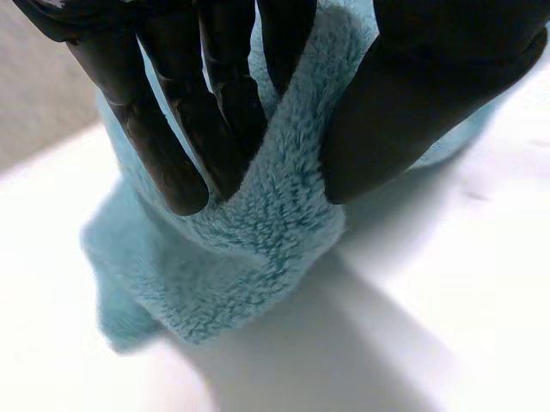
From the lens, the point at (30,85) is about 60 cm away.
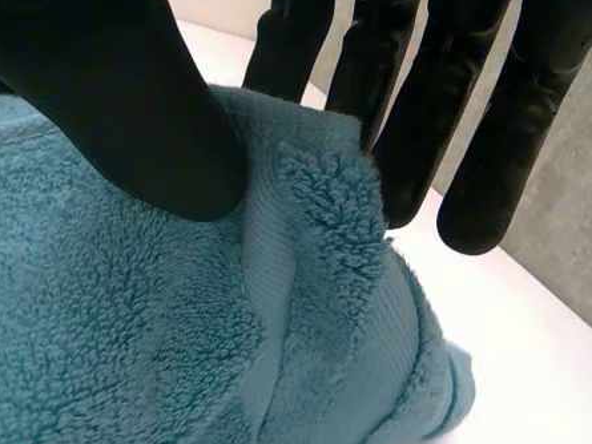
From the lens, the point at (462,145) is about 74 cm away.
